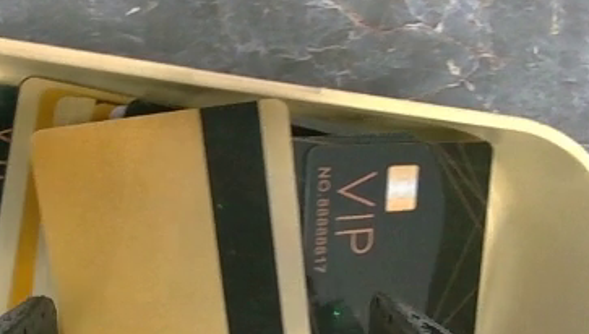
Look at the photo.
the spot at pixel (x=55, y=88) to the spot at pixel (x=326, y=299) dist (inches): 3.1
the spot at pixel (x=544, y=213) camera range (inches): 7.2
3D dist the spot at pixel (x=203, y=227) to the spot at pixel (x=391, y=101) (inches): 1.8
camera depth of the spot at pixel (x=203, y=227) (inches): 5.8
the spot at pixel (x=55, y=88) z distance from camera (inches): 6.0
